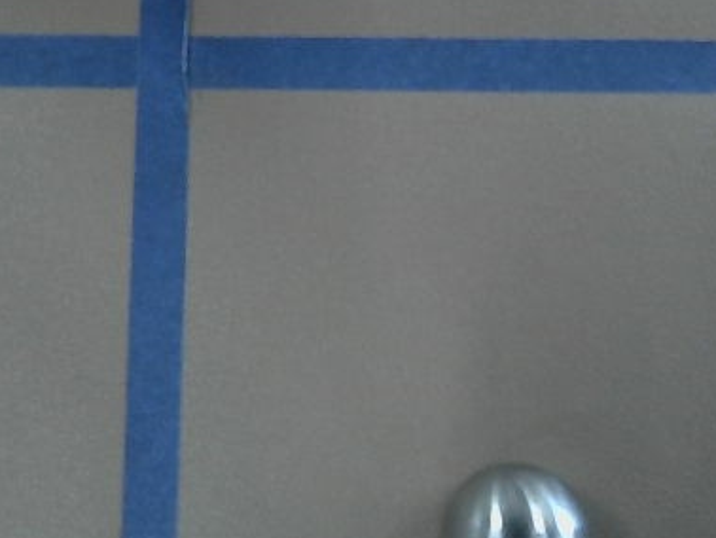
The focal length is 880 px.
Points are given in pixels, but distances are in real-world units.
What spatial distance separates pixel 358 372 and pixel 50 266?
6.0 centimetres

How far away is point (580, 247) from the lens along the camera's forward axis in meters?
0.16

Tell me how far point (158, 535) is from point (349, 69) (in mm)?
91

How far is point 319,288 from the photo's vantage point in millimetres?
161

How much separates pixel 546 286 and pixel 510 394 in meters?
0.02

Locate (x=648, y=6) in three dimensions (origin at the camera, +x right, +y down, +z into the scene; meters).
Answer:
(0.053, -0.048, 0.158)

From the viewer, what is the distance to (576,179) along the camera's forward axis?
0.16 metres

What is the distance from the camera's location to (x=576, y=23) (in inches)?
6.26

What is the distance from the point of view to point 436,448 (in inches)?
6.15

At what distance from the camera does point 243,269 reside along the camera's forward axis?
162mm

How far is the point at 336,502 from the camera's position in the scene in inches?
6.20

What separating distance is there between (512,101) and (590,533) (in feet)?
0.26

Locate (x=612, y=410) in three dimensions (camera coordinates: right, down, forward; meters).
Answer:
(0.045, 0.025, 0.153)

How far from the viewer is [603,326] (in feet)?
0.51

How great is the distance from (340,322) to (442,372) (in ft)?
0.07

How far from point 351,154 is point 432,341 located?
0.04 metres

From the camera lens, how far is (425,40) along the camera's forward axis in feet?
0.53

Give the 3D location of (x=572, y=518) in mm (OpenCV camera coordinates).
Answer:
(37, 43, 148)
